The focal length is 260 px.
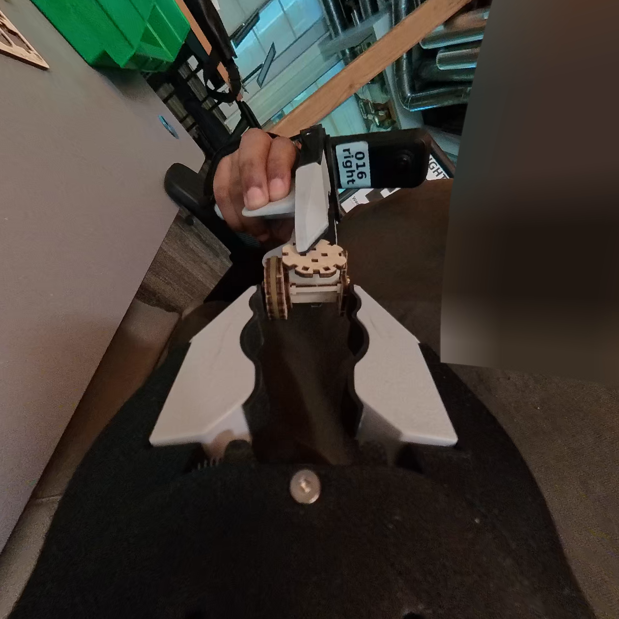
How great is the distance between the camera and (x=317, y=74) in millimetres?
4680

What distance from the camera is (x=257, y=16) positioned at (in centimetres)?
213.8

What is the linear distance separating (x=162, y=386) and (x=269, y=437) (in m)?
0.110

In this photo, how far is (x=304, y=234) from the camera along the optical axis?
0.434 ft

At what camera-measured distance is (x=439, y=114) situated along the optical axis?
3406mm

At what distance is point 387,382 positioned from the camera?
0.077 meters

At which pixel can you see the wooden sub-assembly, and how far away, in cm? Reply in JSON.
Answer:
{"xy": [306, 278], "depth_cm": 12.8}

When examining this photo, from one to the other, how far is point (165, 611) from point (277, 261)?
115 millimetres

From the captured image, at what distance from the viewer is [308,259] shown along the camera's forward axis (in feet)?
0.426

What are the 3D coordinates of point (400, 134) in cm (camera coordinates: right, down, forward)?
(7.7, -14.7, 21.9)

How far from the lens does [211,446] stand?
0.062 metres

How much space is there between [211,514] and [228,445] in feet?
0.062

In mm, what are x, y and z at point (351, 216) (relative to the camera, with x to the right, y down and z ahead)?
(52, -116, 323)

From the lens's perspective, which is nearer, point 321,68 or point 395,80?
point 395,80

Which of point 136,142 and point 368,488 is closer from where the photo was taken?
point 368,488

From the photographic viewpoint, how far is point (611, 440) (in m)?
0.121

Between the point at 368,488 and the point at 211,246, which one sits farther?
the point at 211,246

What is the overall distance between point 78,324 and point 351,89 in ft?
9.503
